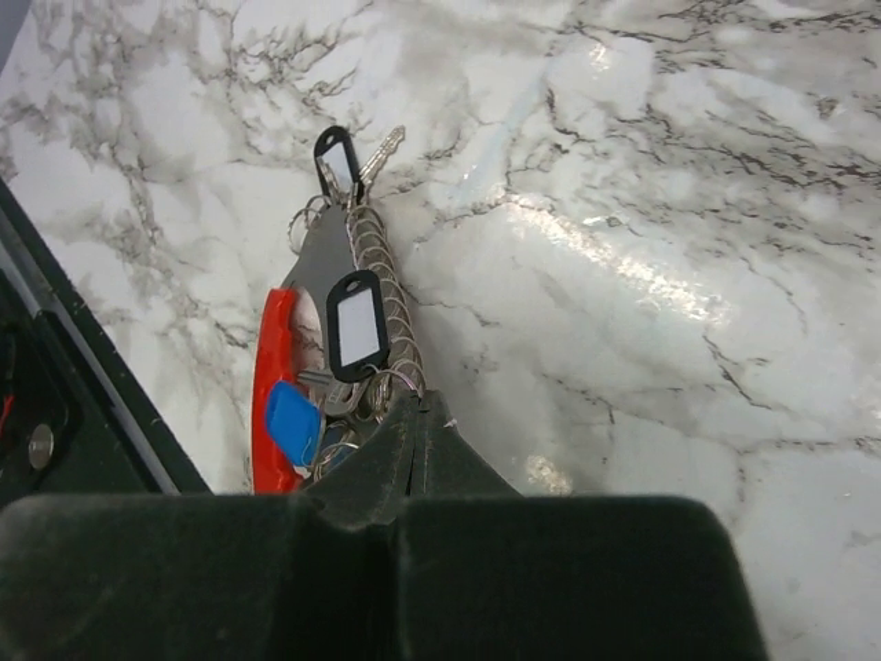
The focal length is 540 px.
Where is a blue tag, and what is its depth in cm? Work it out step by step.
Position in the image: (292, 416)
Endpoints: (293, 384), (293, 463)
Size in the image = 463 - 384 = 79 px
True size ~ 2.9 cm
Depth = focal length * true size / size in the image = 540 * 2.9 / 79 = 19.8 cm
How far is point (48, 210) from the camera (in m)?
0.41
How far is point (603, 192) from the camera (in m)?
0.20
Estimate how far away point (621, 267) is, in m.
0.19
